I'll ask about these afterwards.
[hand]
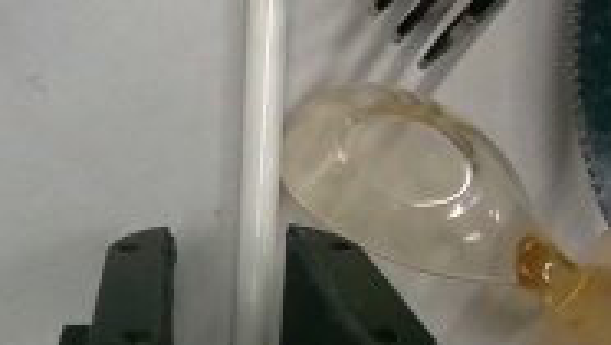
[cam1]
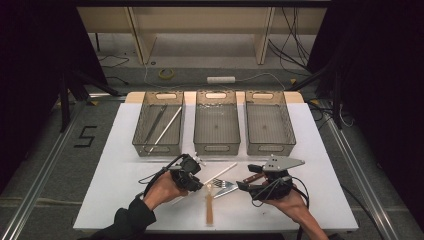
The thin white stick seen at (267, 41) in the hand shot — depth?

12.4 cm.

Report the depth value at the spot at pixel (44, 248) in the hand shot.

10.8 cm.

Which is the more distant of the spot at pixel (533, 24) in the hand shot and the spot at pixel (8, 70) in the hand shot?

The spot at pixel (533, 24) in the hand shot.

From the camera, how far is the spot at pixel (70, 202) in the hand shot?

11.0 cm.

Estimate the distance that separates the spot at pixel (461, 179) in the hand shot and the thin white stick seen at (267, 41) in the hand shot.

4.0 cm.

